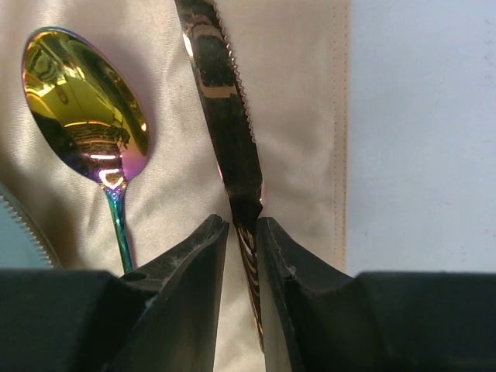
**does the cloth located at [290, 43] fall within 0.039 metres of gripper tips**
No

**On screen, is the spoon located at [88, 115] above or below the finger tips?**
Above

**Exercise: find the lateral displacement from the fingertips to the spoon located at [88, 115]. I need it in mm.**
Left: 54 millimetres

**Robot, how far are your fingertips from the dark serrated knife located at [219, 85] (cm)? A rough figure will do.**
6 centimetres

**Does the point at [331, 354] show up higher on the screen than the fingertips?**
No

